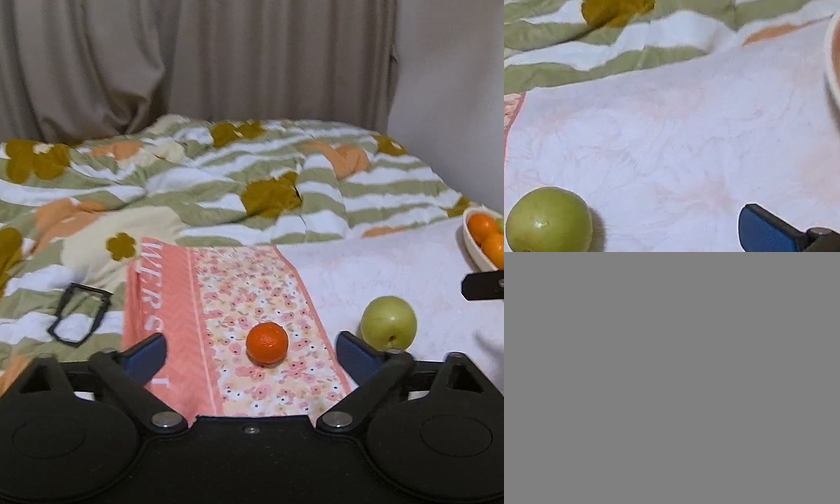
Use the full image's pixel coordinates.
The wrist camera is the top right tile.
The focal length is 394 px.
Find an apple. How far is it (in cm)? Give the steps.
Location: (548, 237)
Endpoints: (511, 209), (590, 248)
Span in the image = √((590 - 511)² + (248 - 209)²) = 88 px
True span ≈ 5.4 cm
Depth = focal length × true span / span in the image = 394 × 5.4 / 88 = 24.2 cm
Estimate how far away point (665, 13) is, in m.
0.586
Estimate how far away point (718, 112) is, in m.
0.288
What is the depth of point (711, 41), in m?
0.555
